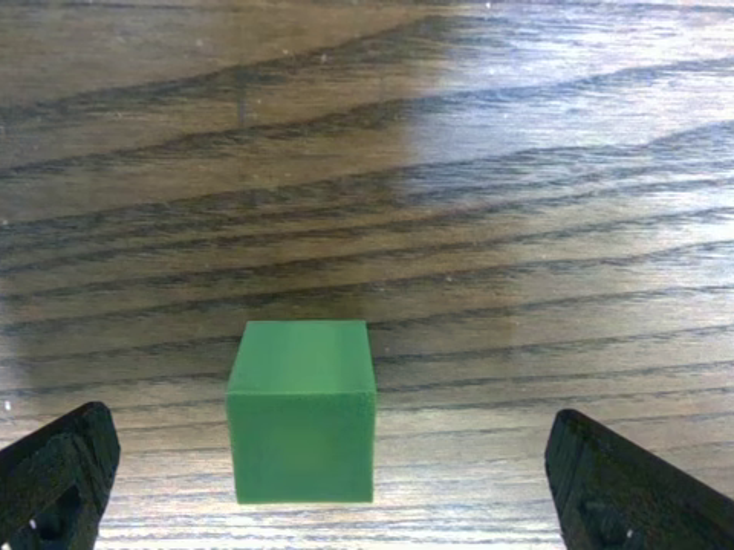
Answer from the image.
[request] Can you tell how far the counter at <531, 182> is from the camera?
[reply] 9.9 cm
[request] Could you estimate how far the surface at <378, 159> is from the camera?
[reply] 9.5 cm
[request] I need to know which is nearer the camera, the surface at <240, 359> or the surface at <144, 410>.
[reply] the surface at <240, 359>
